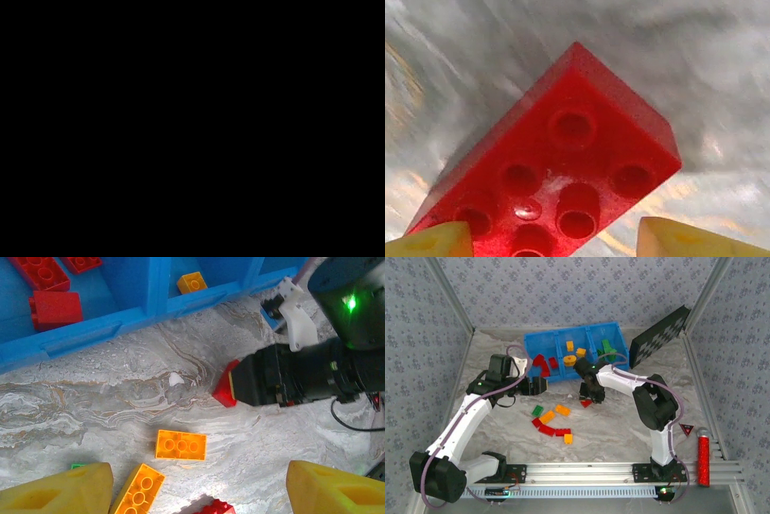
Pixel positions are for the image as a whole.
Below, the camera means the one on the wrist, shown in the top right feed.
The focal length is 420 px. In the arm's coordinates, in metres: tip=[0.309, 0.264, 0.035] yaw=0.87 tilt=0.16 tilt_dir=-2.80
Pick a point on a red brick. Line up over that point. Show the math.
Red brick: pixel (550, 179)
Going straight down, the gripper lands at: (556, 240)
Offset right in the picture ≈ -0.002 m
Offset up in the picture ≈ 0.016 m
Picture right, in the arm's axes = (cos(yaw), sin(yaw)) = (cos(0.87), sin(0.87)) = (0.645, 0.764)
Picture up, in the arm's axes = (-sin(yaw), cos(yaw)) = (-0.764, 0.645)
Move = offset right · picture right + offset up · picture up = -0.002 · (0.645, 0.764) + 0.016 · (-0.764, 0.645) = (-0.014, 0.009) m
Target = tip + move = (0.309, 0.264) + (-0.014, 0.009) = (0.295, 0.273) m
Distance to move = √((-0.014)² + 0.009²) = 0.017 m
Lined up before moving (within 0.02 m)? 0.017 < 0.02, so yes
